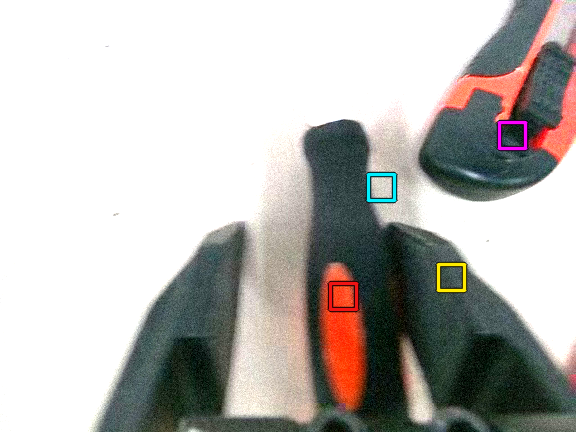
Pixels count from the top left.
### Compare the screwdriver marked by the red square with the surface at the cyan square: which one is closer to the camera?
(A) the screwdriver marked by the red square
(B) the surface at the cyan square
(A) the screwdriver marked by the red square

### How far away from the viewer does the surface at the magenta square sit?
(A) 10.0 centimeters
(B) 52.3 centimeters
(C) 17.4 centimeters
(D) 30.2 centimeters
(A) 10.0 centimeters

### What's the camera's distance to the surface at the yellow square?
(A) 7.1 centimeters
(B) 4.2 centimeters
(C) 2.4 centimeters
(A) 7.1 centimeters

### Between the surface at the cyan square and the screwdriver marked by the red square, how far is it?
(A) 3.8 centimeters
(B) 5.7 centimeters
(A) 3.8 centimeters

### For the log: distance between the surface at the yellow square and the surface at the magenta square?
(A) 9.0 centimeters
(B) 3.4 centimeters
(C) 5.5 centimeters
(C) 5.5 centimeters

